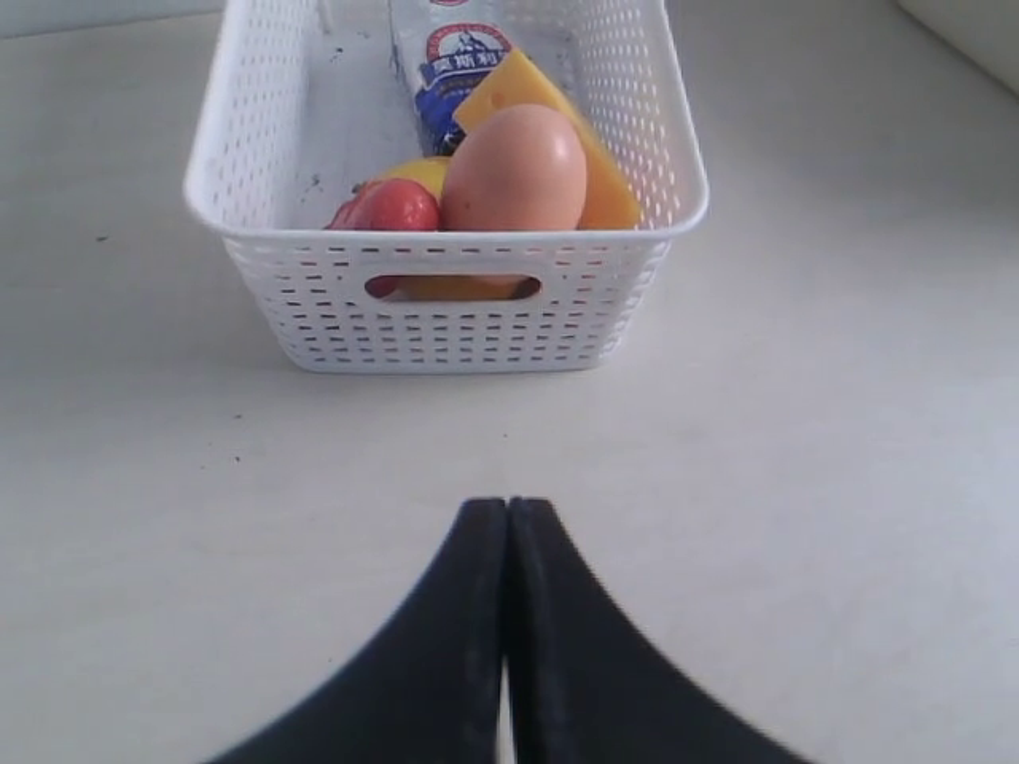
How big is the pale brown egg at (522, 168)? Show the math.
Real span ~ 4.1 cm
Edge pixels: (448, 168), (586, 168)
Span in pixels = 586 - 448 = 138 px
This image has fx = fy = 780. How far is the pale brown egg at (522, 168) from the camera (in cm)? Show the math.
Depth = focal length * real span / span in pixels = 780 * 4.1 / 138 = 23.2 cm
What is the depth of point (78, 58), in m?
0.36
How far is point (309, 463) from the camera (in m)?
0.27
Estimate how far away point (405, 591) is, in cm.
25.0
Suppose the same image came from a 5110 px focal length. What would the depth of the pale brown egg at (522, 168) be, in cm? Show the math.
Depth = focal length * real span / span in pixels = 5110 * 4.1 / 138 = 151.8 cm
